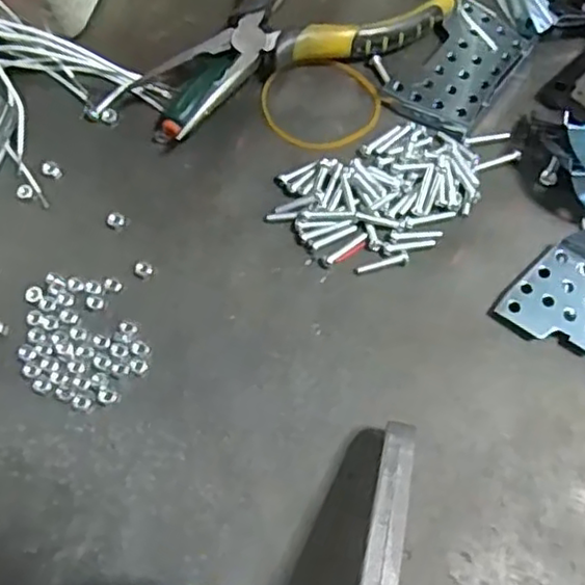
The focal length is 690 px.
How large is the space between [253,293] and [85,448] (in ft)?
0.29

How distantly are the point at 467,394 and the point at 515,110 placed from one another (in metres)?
0.14

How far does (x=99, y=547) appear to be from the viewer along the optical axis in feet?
0.86

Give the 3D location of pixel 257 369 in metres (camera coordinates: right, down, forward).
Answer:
(-0.014, 0.031, 0.282)

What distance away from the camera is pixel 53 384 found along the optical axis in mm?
283

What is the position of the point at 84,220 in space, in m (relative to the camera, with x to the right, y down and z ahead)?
(-0.093, -0.032, 0.311)

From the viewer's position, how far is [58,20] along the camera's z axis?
336 mm

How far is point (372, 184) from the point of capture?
0.977 ft

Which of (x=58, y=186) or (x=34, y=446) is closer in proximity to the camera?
(x=34, y=446)

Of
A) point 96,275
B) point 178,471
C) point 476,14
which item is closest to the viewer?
point 178,471

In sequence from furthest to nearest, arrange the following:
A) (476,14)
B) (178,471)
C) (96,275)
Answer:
(476,14), (96,275), (178,471)

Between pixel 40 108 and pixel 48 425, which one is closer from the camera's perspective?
pixel 48 425

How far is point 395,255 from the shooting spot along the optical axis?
293 millimetres

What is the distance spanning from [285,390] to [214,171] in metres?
0.11

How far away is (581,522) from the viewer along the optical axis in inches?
9.93

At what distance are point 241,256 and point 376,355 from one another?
0.07 m

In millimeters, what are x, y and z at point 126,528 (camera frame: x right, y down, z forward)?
(-62, 88, 263)

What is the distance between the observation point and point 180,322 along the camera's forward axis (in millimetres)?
291

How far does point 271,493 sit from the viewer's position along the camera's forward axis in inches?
10.48

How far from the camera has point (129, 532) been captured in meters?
0.26

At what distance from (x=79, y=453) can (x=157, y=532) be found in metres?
0.04

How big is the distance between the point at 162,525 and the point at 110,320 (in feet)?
0.28

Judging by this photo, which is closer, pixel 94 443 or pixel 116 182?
pixel 94 443
